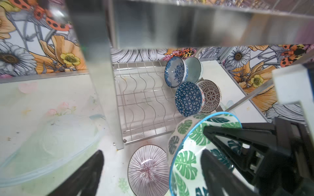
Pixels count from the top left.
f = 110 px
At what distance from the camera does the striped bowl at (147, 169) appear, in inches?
12.5in.

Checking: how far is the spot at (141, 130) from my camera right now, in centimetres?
The camera is 38.2cm from the spot at (141, 130).

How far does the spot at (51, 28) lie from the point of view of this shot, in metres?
I'd say 0.341m.

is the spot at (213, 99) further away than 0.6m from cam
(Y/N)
N

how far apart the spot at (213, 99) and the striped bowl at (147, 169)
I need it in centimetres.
Around 29.9cm, point to point.

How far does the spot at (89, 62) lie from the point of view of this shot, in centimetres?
Maybe 8.3cm.

